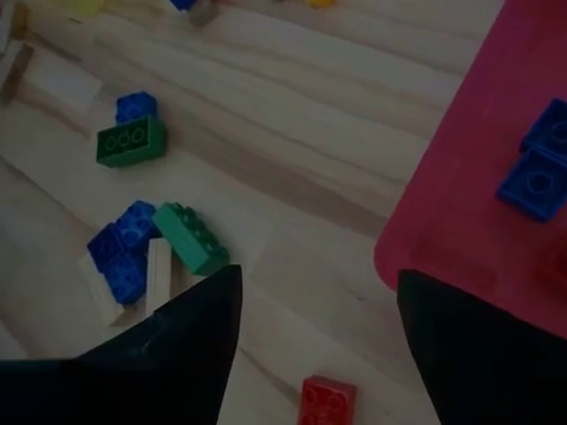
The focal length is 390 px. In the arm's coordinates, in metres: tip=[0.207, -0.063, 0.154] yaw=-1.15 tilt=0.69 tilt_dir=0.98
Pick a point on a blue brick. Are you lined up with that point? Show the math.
Blue brick: pixel (538, 188)
Where the gripper would land, going straight down: (402, 289)
Offset right in the image ~ 0.083 m
Offset up in the image ~ 0.058 m
Image right, in the arm's axes = (cos(yaw), sin(yaw)) = (cos(-1.15), sin(-1.15)) = (0.408, -0.913)
Image up, in the arm's axes = (-sin(yaw), cos(yaw)) = (0.913, 0.408)
Move = offset right * image right + offset up * image up = 0.083 * (0.408, -0.913) + 0.058 * (0.913, 0.408) = (0.087, -0.052) m
New position = tip + move = (0.207, -0.063) + (0.087, -0.052) = (0.294, -0.115) m
Length of the move = sqrt(0.087**2 + (-0.052)**2) = 0.101 m
Lined up (within 0.02 m)? 0.101 >= 0.02, so no
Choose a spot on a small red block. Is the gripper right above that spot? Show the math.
Small red block: pixel (327, 396)
Where the gripper would land, going straight down: (402, 289)
Offset right in the image ~ -0.048 m
Offset up in the image ~ -0.068 m
Image right, in the arm's axes = (cos(yaw), sin(yaw)) = (cos(-1.15), sin(-1.15)) = (0.408, -0.913)
Image up, in the arm's axes = (-sin(yaw), cos(yaw)) = (0.913, 0.408)
Move = offset right * image right + offset up * image up = -0.048 * (0.408, -0.913) + (-0.068) * (0.913, 0.408) = (-0.082, 0.016) m
New position = tip + move = (0.207, -0.063) + (-0.082, 0.016) = (0.125, -0.047) m
Length of the move = sqrt((-0.082)**2 + 0.016**2) = 0.084 m
Lined up (within 0.02 m)? 0.084 >= 0.02, so no
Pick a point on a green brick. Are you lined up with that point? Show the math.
Green brick: pixel (134, 142)
Where the gripper would land, going straight down: (402, 289)
Offset right in the image ~ -0.228 m
Offset up in the image ~ 0.132 m
Image right, in the arm's axes = (cos(yaw), sin(yaw)) = (cos(-1.15), sin(-1.15)) = (0.408, -0.913)
Image up, in the arm's axes = (-sin(yaw), cos(yaw)) = (0.913, 0.408)
Move = offset right * image right + offset up * image up = -0.228 * (0.408, -0.913) + 0.132 * (0.913, 0.408) = (0.027, 0.262) m
New position = tip + move = (0.207, -0.063) + (0.027, 0.262) = (0.234, 0.199) m
Length of the move = sqrt(0.027**2 + 0.262**2) = 0.263 m
Lined up (within 0.02 m)? 0.263 >= 0.02, so no
